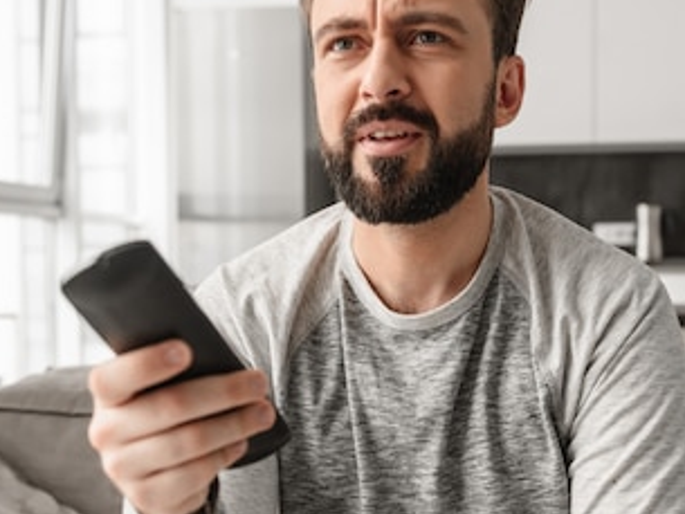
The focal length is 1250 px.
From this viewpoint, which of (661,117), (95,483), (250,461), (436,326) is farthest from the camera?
(661,117)

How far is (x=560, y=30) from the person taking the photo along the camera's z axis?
19.5ft

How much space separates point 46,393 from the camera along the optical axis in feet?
7.31

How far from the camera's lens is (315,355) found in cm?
140

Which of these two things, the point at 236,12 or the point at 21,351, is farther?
the point at 236,12

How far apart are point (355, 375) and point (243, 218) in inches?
182

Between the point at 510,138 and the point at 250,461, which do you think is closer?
the point at 250,461

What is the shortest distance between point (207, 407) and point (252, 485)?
341 mm

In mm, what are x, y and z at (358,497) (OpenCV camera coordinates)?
(17, 262, 1352)

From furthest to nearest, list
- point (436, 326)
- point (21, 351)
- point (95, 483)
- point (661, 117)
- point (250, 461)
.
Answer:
1. point (661, 117)
2. point (21, 351)
3. point (95, 483)
4. point (436, 326)
5. point (250, 461)

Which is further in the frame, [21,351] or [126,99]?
[126,99]

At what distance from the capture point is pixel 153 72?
627 cm

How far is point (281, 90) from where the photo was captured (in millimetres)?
5885

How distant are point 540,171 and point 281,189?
4.51 feet

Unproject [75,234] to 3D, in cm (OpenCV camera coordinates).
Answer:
(-110, -9, 520)

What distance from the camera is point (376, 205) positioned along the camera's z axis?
4.47 ft

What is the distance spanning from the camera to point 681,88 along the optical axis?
583cm

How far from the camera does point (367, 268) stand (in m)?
1.43

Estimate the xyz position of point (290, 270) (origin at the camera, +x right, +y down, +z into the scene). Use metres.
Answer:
(-0.06, 0.02, 1.43)

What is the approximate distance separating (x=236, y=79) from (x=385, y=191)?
15.4 feet

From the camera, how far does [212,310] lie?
56.1 inches

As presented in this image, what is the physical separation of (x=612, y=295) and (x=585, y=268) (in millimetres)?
55

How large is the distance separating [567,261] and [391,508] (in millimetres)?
333
